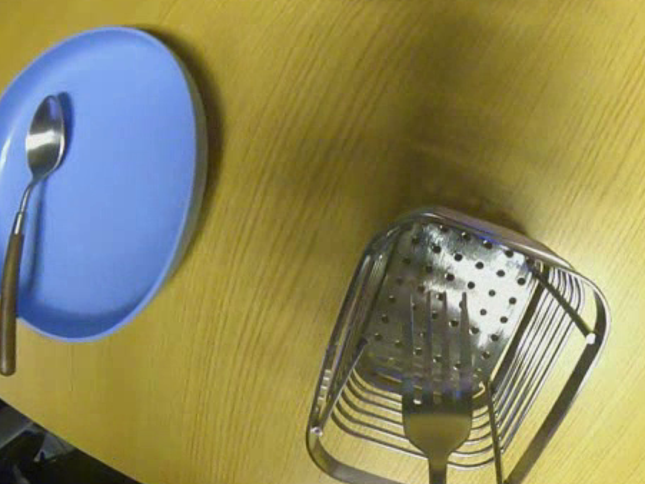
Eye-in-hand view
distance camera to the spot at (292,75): 24.5 centimeters.
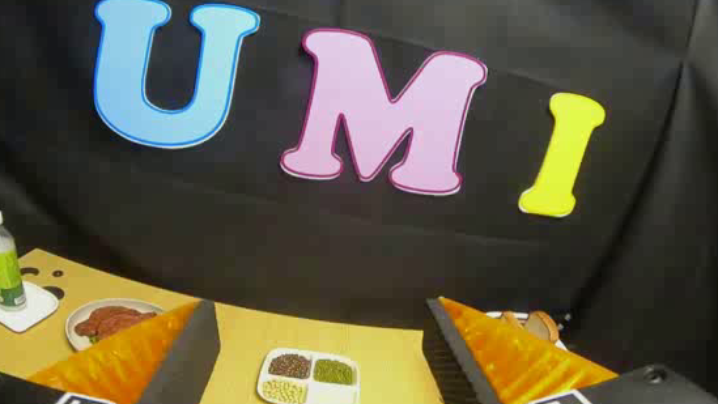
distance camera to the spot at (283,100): 72.5 centimeters.
